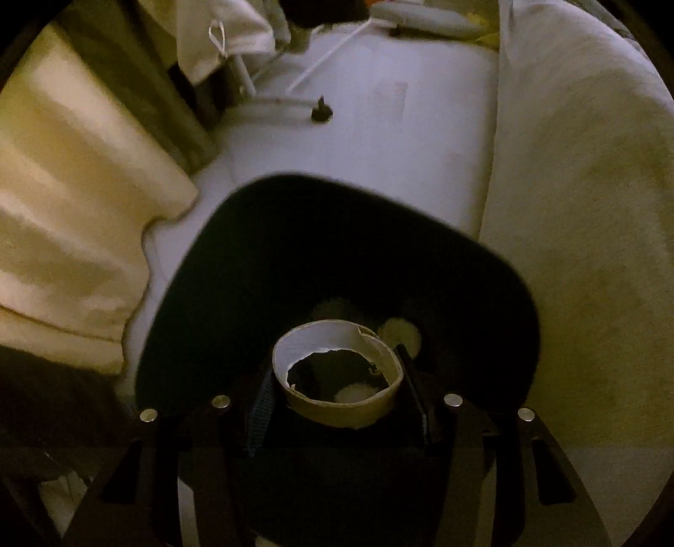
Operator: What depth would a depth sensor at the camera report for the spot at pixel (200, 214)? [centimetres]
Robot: 49.4 centimetres
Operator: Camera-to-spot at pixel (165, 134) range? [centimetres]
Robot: 38.2 centimetres
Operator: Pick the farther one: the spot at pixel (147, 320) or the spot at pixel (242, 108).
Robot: the spot at pixel (242, 108)
